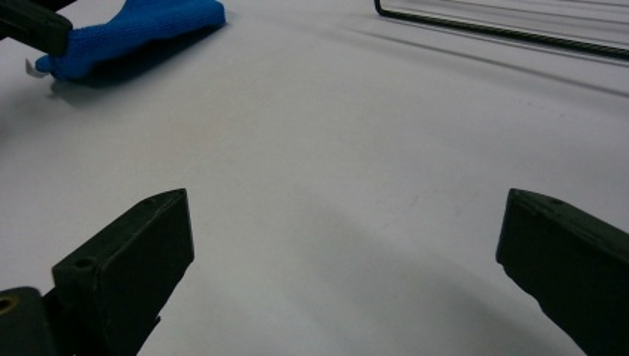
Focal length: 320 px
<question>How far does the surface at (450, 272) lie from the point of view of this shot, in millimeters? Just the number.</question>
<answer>125</answer>
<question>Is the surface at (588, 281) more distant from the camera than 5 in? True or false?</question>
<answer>false</answer>
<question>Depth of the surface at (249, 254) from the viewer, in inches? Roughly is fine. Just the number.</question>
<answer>6</answer>
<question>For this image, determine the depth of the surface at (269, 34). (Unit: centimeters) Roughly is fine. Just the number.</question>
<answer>28</answer>
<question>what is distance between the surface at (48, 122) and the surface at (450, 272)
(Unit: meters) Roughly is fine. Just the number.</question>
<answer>0.34</answer>
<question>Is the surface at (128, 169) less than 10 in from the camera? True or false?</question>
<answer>true</answer>
